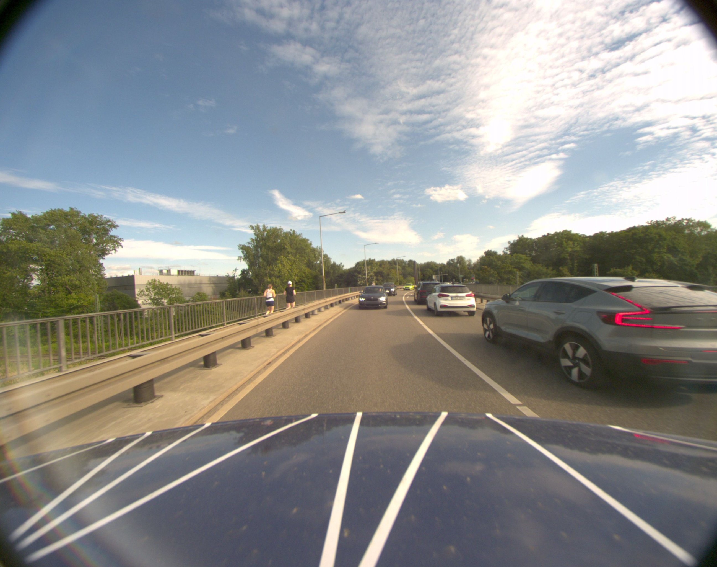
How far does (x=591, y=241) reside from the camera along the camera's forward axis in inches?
3019

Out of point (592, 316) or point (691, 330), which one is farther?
point (592, 316)

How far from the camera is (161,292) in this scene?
57.5m

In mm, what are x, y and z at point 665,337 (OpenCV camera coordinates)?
(3331, 559, 2748)

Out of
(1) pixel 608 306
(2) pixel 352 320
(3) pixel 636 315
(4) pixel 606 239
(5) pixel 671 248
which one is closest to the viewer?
(3) pixel 636 315

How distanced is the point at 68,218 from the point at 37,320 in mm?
30183

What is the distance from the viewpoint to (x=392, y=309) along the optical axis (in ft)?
50.8

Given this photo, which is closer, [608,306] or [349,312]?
[608,306]

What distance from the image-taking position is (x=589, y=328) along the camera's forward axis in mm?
3383

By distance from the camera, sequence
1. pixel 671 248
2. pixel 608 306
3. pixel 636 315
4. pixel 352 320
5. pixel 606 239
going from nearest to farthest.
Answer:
1. pixel 636 315
2. pixel 608 306
3. pixel 352 320
4. pixel 671 248
5. pixel 606 239

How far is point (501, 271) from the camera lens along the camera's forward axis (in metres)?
71.4

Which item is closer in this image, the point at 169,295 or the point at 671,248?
the point at 169,295

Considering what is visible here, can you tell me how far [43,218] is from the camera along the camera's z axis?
249 ft

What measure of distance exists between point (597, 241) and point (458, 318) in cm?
9861

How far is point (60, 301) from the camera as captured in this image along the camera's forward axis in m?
58.7

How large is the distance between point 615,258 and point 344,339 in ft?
309

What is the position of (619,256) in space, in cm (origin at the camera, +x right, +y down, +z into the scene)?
(6906, -789, 6706)

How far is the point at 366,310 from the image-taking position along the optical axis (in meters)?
15.6

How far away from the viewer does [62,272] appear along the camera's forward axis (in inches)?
2413

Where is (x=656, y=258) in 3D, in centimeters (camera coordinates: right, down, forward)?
(7331, -670, 6215)

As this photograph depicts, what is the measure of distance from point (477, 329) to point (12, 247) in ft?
308

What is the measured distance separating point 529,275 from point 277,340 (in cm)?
8577

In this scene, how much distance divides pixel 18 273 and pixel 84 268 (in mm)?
13783
